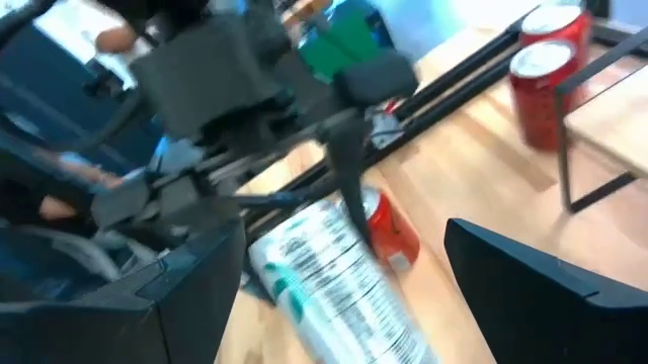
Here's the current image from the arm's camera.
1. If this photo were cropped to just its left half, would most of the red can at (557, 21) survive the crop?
no
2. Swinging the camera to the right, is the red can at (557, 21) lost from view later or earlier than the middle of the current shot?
later
